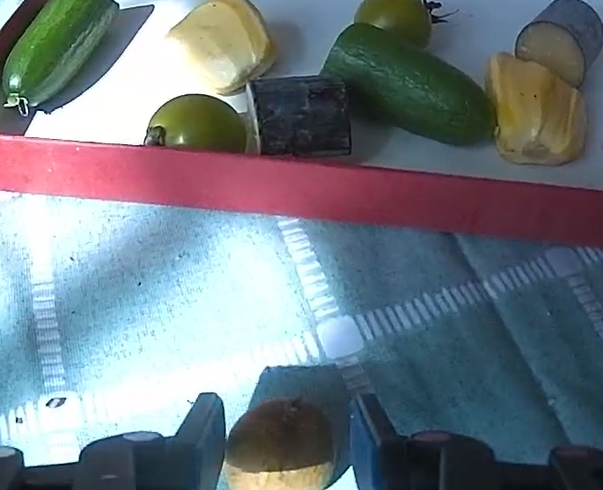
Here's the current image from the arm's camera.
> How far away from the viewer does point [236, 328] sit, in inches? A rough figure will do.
Estimated at 8 inches.
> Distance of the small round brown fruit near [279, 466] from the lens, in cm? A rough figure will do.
The camera is 14 centimeters from the small round brown fruit near [279, 466].
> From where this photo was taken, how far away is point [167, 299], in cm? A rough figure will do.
It's roughly 21 centimeters from the lens.
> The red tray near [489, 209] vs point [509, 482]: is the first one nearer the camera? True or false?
False
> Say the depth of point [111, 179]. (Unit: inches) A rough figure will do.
I'd say 9 inches.
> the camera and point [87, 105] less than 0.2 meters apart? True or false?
False
